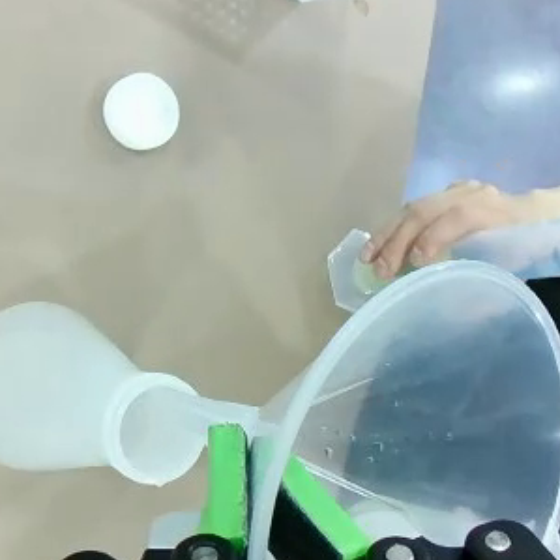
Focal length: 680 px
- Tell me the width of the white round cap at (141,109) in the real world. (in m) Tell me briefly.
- 0.05 metres wide.
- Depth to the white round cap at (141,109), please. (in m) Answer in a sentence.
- The depth is 0.45 metres.
